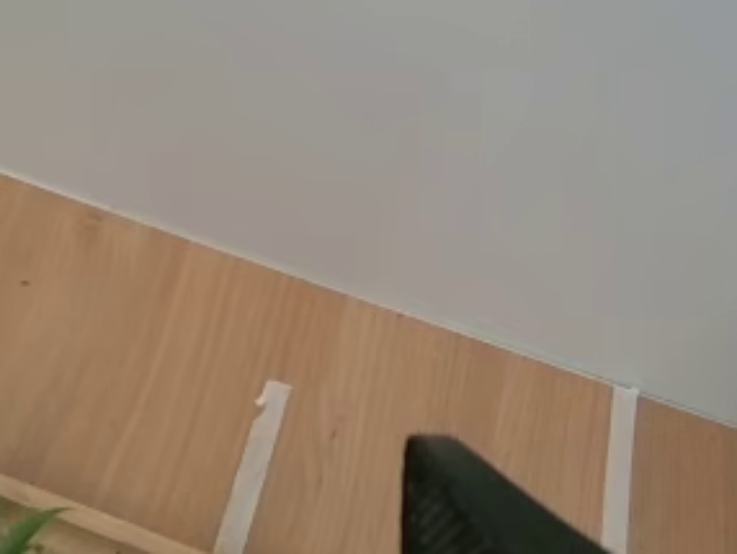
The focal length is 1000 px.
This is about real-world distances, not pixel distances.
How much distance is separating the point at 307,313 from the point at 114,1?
7.28 inches

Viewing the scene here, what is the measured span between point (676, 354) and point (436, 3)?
22.4cm

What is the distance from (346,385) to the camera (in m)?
0.477

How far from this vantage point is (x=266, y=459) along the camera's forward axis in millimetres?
448

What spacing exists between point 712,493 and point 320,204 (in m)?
0.230

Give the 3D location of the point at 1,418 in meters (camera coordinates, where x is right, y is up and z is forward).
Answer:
(-0.160, -0.062, 0.424)

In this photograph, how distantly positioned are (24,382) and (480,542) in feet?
1.250

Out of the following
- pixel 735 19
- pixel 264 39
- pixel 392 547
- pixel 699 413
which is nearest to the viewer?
pixel 735 19

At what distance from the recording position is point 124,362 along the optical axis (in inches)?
17.83

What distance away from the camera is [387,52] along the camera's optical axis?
1.201ft

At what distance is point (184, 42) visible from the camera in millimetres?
383

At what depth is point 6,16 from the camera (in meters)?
0.391

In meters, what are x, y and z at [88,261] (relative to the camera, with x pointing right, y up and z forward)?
(-0.136, 0.007, 0.473)

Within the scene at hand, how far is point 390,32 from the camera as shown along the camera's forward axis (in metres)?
0.357

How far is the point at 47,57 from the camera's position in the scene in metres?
0.407

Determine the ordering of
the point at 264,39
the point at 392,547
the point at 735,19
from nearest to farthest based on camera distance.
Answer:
the point at 735,19, the point at 264,39, the point at 392,547

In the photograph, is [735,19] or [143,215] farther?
[143,215]

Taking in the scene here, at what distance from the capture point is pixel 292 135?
16.36 inches

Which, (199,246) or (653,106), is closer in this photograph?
(653,106)

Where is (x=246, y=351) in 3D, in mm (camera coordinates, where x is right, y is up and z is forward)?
(-59, -35, 472)

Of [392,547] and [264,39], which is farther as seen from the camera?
[392,547]

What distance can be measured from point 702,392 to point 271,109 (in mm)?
254

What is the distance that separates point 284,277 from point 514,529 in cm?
41.1
